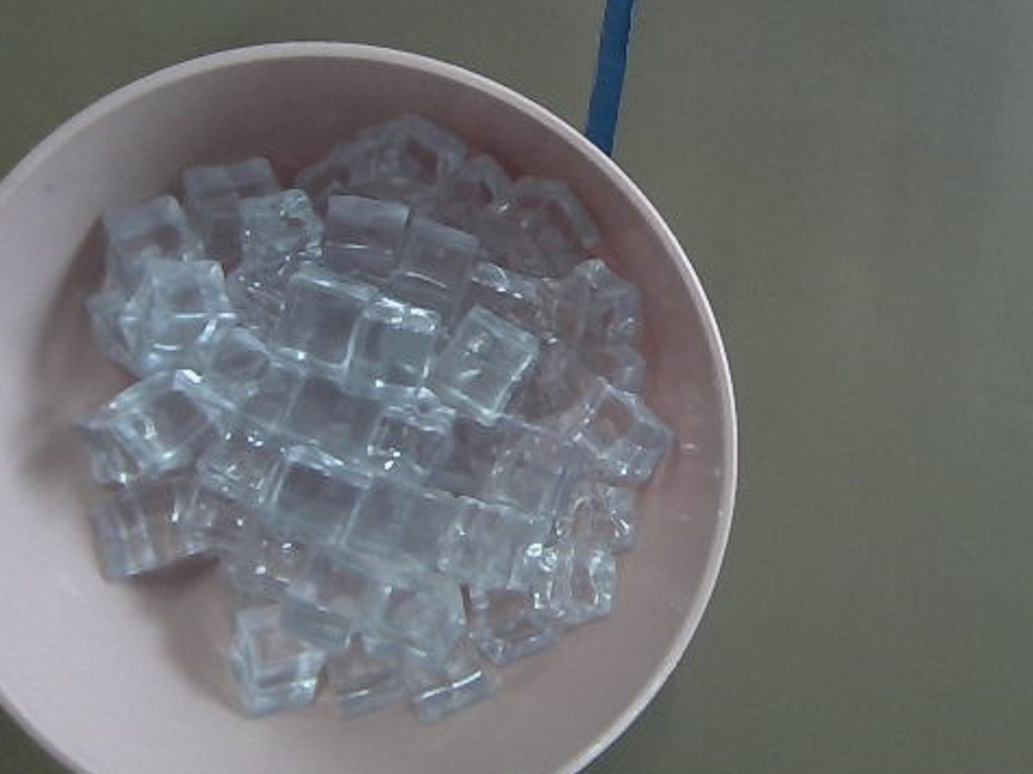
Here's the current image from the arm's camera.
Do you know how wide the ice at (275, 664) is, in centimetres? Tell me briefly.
My estimate is 2.5 cm.
